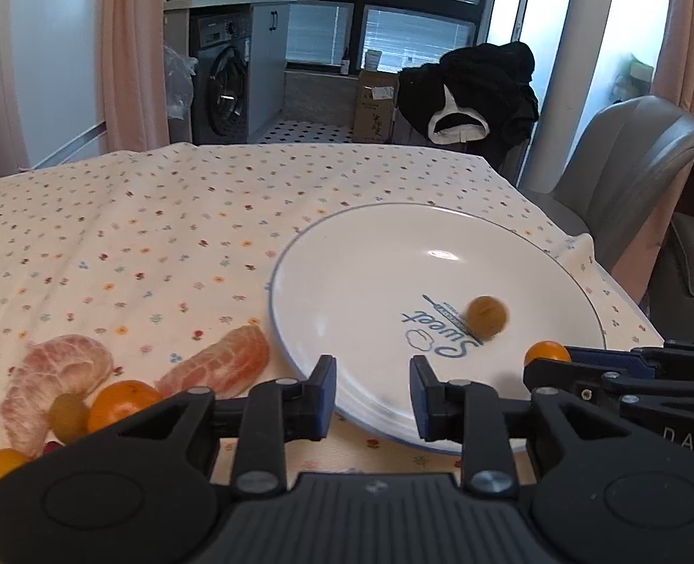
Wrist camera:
Question: The spot at pixel (342, 140) is how far from the camera in millimeters? Number only.
Answer: 2423

Question: Between the spot at pixel (205, 197) and the spot at pixel (72, 238), what's the distance in millimeters? Number only.
Answer: 133

Question: Kindly provide the distance between the spot at pixel (604, 131) and the spot at pixel (342, 140). Answer in millimeters. Number only.
Answer: 1746

Question: how far away is the spot at pixel (205, 197) from the camera in this shot
Answer in millimeters. Number only.
Answer: 352

Question: The spot at pixel (288, 356) is how far from the camera in millimeters? Number only.
Answer: 185

Question: What's the distance to the spot at pixel (72, 238) from the camera position in millimeters? Number only.
Answer: 293

